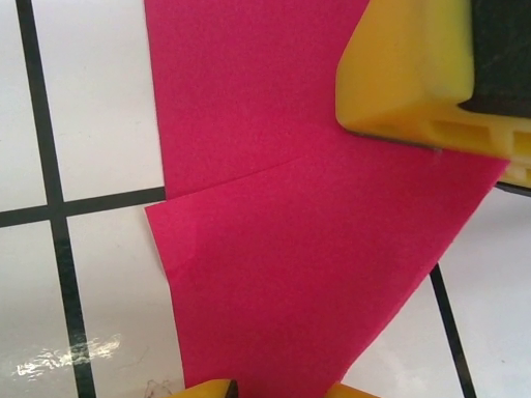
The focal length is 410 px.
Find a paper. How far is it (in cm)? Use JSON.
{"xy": [293, 258], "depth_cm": 10.3}
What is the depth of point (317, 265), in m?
0.103
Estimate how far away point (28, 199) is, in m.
0.103
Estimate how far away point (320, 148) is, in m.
0.110
